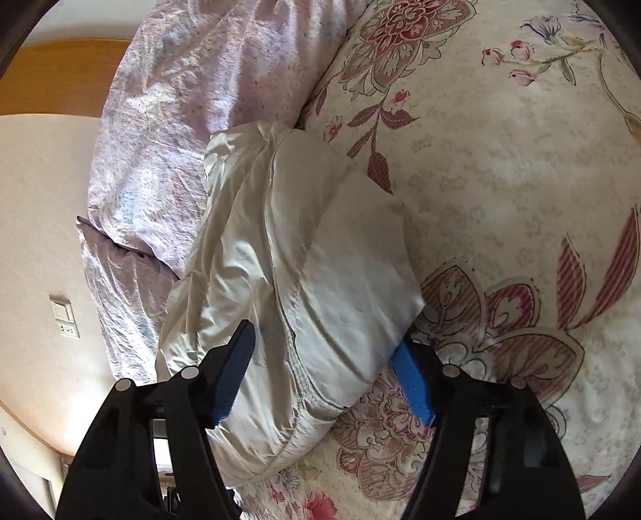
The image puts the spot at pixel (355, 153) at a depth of 17 cm.
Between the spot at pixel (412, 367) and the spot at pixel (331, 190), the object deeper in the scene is the spot at pixel (331, 190).
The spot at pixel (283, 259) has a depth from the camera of 11 cm.
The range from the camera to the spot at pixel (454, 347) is 9 cm.
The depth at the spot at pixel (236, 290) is 13 cm.
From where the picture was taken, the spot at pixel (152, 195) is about 28 cm away.
